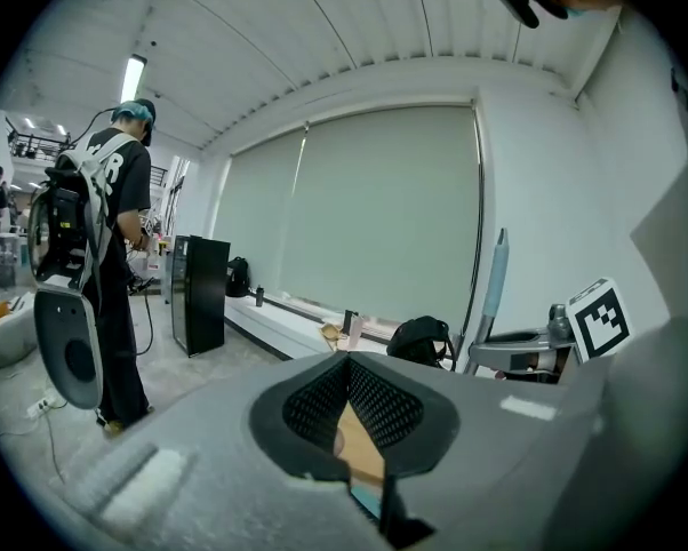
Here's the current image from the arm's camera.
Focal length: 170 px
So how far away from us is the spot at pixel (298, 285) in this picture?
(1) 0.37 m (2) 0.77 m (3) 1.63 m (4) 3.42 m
(3)
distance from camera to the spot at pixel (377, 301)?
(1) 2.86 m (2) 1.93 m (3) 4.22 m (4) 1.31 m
(4)
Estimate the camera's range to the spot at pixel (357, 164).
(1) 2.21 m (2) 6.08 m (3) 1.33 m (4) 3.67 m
(3)
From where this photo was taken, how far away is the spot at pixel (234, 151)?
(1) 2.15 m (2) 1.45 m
(1)
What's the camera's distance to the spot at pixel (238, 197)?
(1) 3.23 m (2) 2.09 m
(2)
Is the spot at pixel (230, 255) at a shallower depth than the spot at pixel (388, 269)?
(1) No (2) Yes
(1)
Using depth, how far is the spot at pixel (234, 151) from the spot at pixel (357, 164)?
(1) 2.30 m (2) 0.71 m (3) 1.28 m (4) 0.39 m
(1)
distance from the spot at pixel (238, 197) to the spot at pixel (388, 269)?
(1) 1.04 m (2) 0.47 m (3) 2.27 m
(3)
